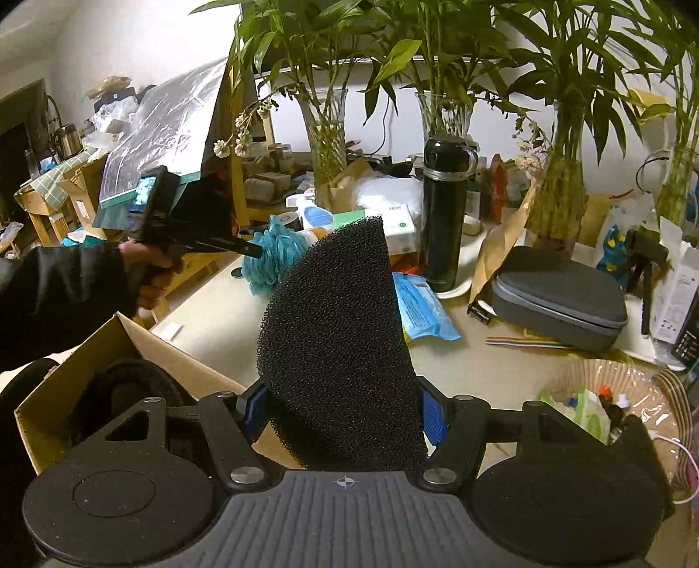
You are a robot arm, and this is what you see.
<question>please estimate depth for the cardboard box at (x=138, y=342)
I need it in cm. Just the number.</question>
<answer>27.5</answer>
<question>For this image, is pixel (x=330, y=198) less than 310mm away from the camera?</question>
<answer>No</answer>
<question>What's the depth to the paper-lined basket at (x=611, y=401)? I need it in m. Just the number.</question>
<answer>0.300</answer>
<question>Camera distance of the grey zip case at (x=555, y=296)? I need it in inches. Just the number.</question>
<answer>14.4</answer>
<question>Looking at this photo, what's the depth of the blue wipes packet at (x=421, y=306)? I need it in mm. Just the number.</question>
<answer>434</answer>
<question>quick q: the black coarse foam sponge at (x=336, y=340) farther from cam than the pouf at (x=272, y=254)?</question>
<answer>No</answer>
